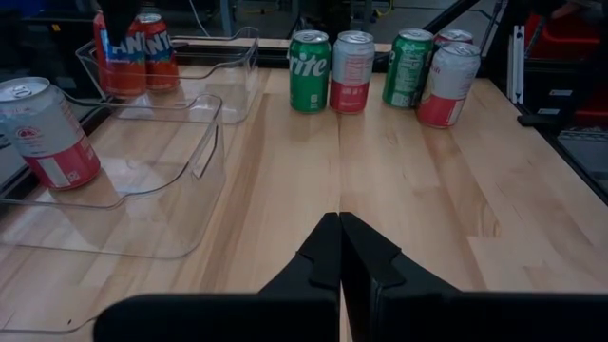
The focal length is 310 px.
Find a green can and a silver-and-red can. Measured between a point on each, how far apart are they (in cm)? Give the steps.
Green can: pixel (309, 55), depth: about 46.4 cm
Silver-and-red can: pixel (353, 47), depth: about 45.6 cm
Difference across the image: about 6.7 cm
Depth difference = 46.4 - 45.6 = 0.8 cm
Distance = sqrt(difference across the image^2 + depth difference^2) = sqrt(6.7^2 + 0.8^2) = 6.7 cm
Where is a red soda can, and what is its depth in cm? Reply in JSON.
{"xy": [161, 63], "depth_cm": 53.5}
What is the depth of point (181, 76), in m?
0.622
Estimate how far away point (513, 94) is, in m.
0.591
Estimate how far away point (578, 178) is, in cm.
42.5
